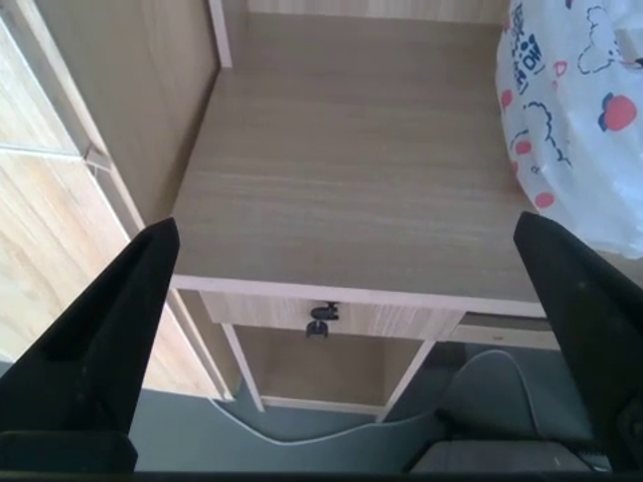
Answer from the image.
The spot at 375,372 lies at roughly 37.7 inches from the camera.
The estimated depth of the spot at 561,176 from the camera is 16.2 inches.
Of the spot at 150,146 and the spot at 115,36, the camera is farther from the spot at 150,146.
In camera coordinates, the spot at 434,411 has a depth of 40.1 inches.
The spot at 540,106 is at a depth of 16.7 inches.
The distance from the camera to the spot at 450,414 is 40.0 inches.
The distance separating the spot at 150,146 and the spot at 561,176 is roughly 15.5 inches.
